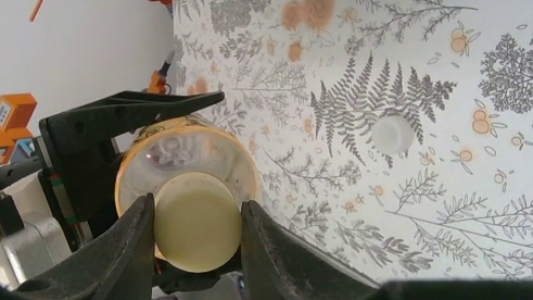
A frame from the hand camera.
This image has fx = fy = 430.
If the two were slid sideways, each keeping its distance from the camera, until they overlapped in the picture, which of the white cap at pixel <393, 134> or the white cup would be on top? The white cup.
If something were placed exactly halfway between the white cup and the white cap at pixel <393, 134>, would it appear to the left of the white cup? No.
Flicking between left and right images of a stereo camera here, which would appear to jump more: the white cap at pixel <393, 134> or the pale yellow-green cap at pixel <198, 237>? The pale yellow-green cap.
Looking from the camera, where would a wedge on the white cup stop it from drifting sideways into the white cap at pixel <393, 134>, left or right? Right.
